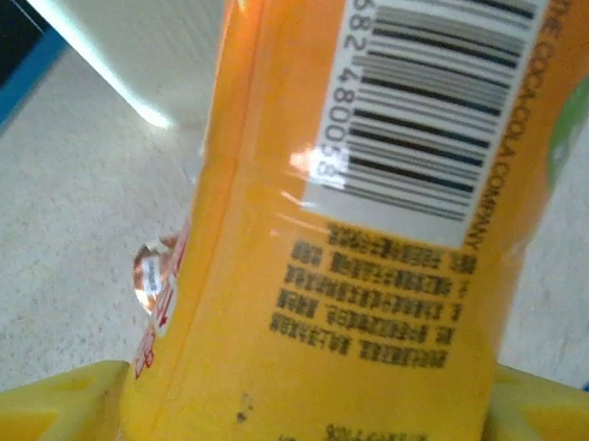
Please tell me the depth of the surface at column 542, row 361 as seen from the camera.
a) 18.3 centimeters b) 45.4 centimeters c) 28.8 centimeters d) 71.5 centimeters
c) 28.8 centimeters
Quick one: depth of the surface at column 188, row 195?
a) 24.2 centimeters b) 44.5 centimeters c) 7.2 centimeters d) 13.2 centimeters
b) 44.5 centimeters
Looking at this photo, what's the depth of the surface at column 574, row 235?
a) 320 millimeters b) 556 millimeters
a) 320 millimeters
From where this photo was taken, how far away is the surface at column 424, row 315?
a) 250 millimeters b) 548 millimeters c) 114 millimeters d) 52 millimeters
d) 52 millimeters
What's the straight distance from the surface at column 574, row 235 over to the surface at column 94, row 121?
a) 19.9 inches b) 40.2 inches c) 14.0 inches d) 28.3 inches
a) 19.9 inches
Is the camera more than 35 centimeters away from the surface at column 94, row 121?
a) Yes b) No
a) Yes
